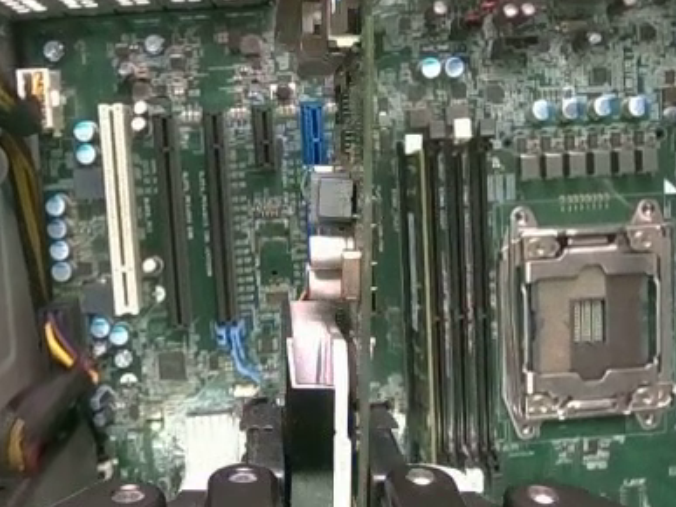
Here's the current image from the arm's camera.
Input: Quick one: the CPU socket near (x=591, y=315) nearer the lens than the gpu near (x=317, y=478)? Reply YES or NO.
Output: NO
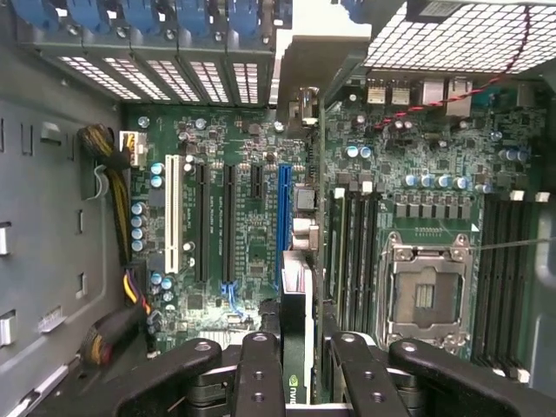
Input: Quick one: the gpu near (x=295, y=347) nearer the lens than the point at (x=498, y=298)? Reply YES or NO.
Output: YES
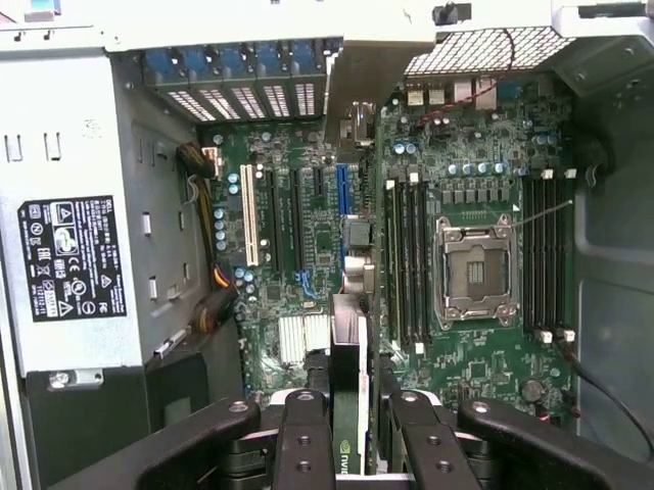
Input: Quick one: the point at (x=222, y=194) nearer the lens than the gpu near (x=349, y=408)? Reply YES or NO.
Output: NO
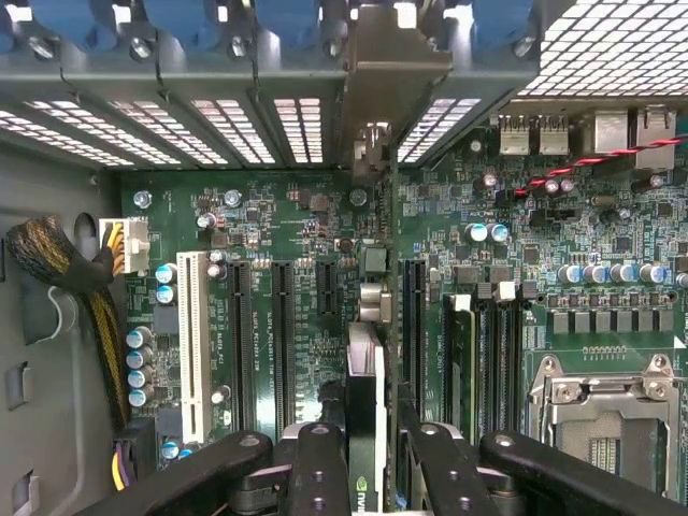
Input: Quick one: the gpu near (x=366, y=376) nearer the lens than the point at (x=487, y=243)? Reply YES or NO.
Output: YES
